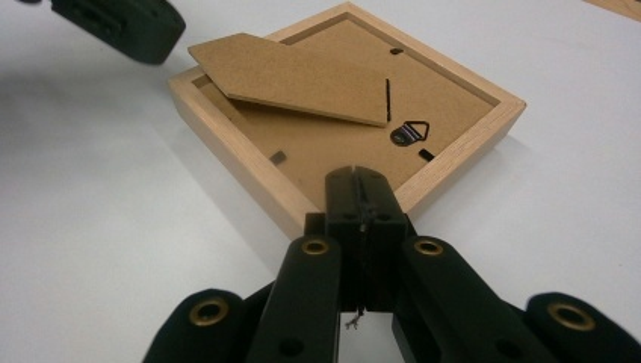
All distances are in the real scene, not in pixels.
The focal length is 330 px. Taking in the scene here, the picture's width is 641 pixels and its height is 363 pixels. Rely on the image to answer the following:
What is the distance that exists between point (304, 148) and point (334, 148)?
1.2 centimetres

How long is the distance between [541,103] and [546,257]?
105mm

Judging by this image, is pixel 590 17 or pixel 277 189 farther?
pixel 590 17

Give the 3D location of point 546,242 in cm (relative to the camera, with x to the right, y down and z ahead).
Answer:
(9.9, 2.7, 14.3)

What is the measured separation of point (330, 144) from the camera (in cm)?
13.7

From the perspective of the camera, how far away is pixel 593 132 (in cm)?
18.3

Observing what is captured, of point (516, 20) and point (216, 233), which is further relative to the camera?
point (516, 20)

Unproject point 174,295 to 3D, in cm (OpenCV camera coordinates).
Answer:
(-5.6, 4.4, 12.5)

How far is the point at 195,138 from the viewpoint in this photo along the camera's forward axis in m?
0.172

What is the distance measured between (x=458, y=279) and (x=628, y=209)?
0.151 metres

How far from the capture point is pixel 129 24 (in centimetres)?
12.4

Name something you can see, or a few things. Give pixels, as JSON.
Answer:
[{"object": "small metal hanger", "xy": [408, 132]}]

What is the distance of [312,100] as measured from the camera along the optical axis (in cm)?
14.0

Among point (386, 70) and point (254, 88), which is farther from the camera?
point (386, 70)

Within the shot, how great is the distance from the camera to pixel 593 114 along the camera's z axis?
0.631 ft

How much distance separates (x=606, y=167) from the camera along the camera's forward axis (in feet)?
0.555

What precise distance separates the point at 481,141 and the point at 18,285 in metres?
0.192

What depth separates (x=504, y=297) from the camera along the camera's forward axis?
0.129 meters
